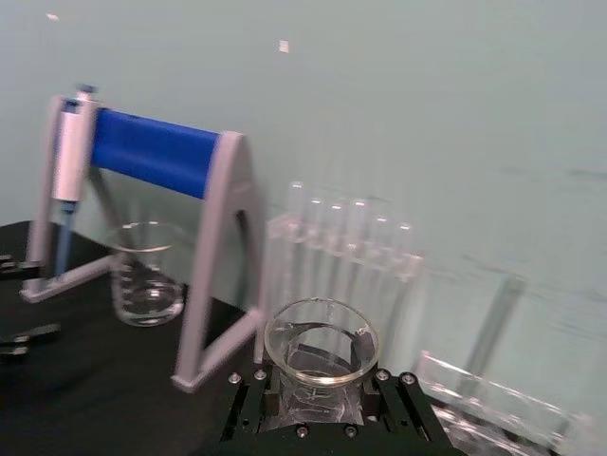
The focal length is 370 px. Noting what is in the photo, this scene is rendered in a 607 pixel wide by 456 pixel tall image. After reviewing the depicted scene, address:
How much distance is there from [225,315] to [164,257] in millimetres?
130

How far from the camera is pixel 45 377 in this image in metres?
0.399

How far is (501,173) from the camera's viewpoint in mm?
336

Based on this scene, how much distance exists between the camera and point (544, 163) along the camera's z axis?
0.318 meters

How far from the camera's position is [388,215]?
0.402m

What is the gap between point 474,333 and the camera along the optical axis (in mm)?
394

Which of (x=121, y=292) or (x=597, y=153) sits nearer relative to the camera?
(x=597, y=153)

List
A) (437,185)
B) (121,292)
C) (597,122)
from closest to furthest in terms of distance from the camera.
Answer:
1. (597,122)
2. (437,185)
3. (121,292)

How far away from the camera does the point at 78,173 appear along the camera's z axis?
0.439 metres

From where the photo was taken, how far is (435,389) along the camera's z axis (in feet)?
1.361

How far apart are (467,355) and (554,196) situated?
190 millimetres

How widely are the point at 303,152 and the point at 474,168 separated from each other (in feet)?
0.602

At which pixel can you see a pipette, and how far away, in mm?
(71,152), 433 mm

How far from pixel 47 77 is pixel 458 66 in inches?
25.51

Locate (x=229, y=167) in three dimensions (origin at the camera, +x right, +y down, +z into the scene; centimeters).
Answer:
(-6.9, -5.9, 36.3)

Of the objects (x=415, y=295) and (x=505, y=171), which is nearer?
(x=505, y=171)

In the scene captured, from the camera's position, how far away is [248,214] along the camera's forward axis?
41.3 centimetres

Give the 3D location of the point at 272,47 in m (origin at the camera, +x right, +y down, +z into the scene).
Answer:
(-0.032, -0.200, 0.411)
